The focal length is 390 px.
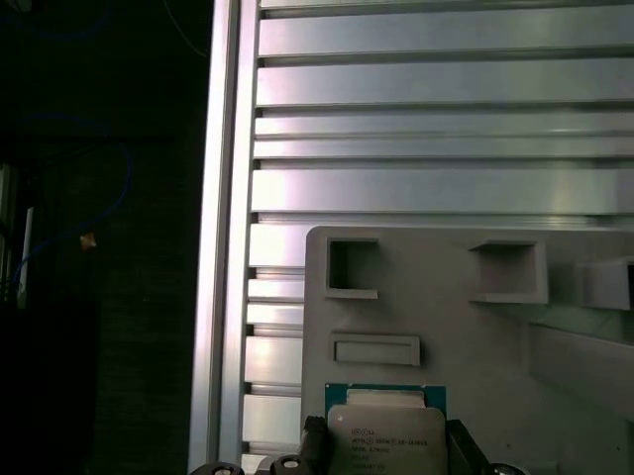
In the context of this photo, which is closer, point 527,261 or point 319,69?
point 527,261

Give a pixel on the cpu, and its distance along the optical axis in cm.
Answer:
(385, 435), 14.2 cm

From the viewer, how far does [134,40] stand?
4.468ft

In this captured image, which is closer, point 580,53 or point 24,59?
point 580,53

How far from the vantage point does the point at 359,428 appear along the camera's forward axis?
0.14 metres

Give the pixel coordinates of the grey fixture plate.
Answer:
(555,328)

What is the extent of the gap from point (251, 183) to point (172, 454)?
1.29m

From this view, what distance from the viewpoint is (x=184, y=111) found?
4.375 feet

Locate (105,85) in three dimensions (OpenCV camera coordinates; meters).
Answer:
(-0.739, -0.551, 1.356)

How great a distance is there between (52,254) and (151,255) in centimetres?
34.7

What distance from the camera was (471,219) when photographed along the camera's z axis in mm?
268

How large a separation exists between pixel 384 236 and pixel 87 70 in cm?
151.5

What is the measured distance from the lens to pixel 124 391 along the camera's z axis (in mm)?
1277

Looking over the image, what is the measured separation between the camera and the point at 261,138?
0.930 ft

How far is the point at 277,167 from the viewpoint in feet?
0.94

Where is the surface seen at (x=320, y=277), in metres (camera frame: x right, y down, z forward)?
(0.002, 0.023, 0.266)

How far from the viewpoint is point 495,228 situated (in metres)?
0.27

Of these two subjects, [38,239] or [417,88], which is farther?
[38,239]

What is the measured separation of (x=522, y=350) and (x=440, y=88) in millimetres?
189
